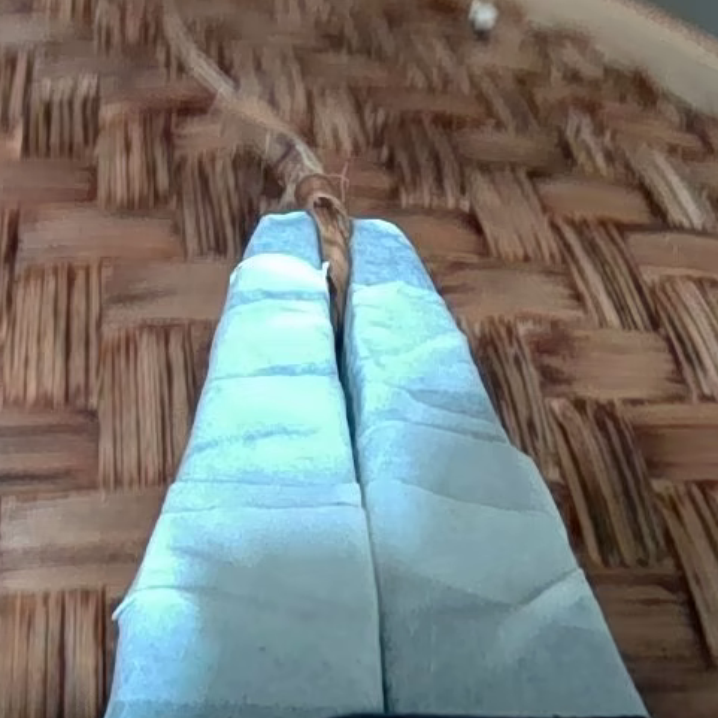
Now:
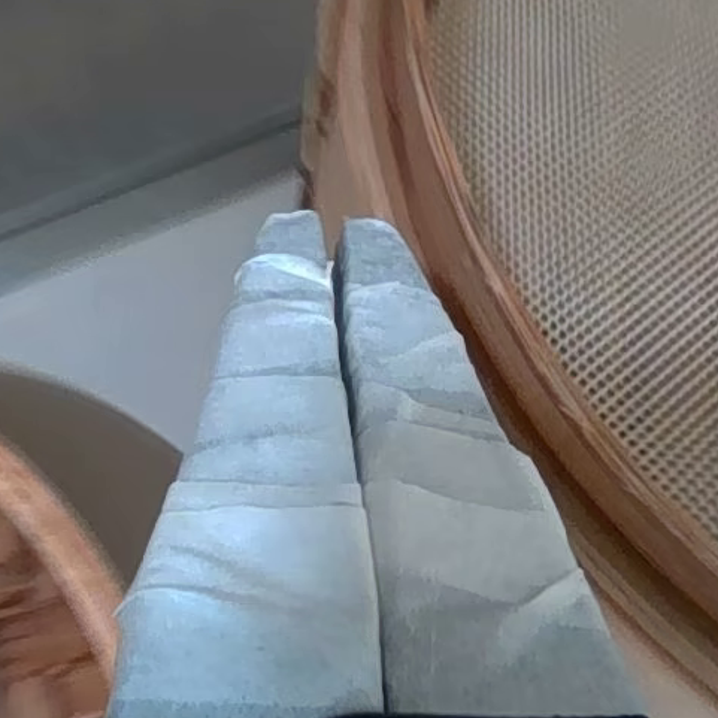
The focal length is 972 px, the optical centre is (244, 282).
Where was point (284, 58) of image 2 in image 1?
hidden
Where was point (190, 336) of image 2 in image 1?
hidden
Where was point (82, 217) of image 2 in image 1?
hidden
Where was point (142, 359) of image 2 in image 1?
hidden
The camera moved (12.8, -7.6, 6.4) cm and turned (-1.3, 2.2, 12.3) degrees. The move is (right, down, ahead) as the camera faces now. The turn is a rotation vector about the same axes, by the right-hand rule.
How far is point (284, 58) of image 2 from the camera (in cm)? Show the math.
In image 1: hidden, so can't triangulate
Depth by eye ≈ 43.4 cm
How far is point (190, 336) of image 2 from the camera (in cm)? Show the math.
In image 1: hidden, so can't triangulate
Depth by eye ≈ 37.1 cm
